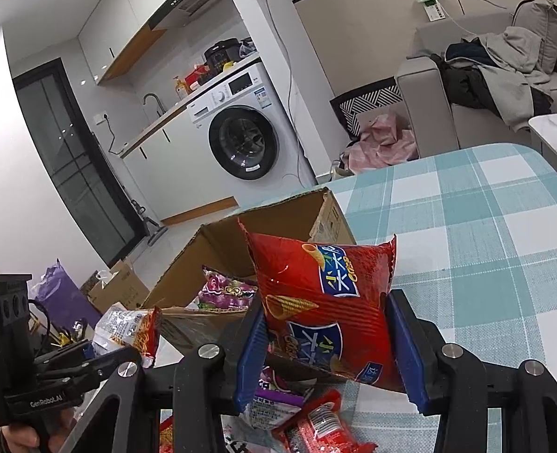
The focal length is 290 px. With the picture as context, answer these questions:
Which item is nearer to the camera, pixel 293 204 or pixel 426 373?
pixel 426 373

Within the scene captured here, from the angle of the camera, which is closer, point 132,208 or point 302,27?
point 302,27

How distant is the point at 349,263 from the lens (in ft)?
0.34

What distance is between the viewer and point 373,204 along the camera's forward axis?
18.07 inches

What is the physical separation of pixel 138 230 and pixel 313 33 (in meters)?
2.82

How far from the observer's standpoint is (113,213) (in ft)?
9.40

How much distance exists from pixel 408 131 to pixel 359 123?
0.57 meters

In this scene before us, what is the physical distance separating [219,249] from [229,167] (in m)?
1.83

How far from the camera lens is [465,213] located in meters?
0.32

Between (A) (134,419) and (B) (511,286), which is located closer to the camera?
(A) (134,419)

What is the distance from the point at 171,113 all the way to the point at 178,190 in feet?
2.75

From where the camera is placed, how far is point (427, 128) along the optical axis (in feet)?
3.97

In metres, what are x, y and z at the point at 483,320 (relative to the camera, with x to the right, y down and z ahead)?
(0.181, 0.087, 0.200)

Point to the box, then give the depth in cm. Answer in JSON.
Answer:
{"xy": [205, 258], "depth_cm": 41.2}

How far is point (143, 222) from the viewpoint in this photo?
10.421 feet

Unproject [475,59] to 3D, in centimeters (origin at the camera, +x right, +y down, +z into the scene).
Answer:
(95.8, -87.9, 102.3)

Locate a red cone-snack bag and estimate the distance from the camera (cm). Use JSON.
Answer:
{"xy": [331, 300], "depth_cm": 9.9}

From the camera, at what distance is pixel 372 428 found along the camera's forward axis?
17.9 centimetres

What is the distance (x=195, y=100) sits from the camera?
78.19 inches
